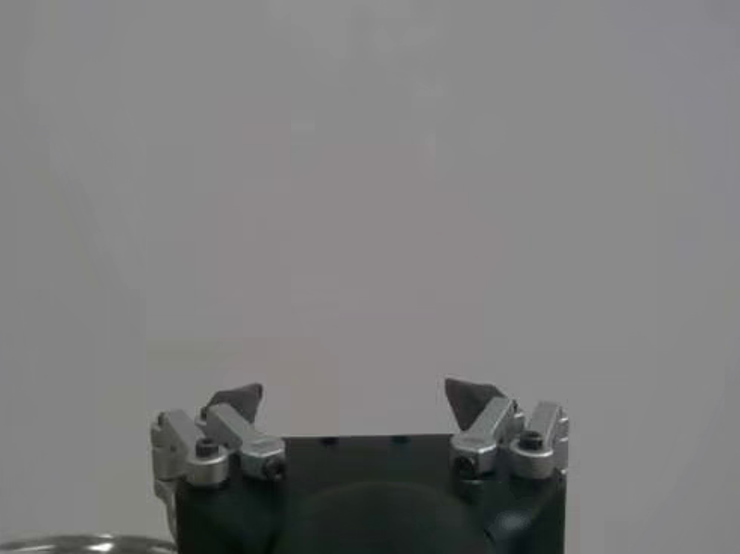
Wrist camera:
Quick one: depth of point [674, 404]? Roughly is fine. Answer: 0.49m.
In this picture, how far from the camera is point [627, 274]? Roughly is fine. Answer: 0.49m.
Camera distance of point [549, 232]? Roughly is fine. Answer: Its depth is about 0.47m.
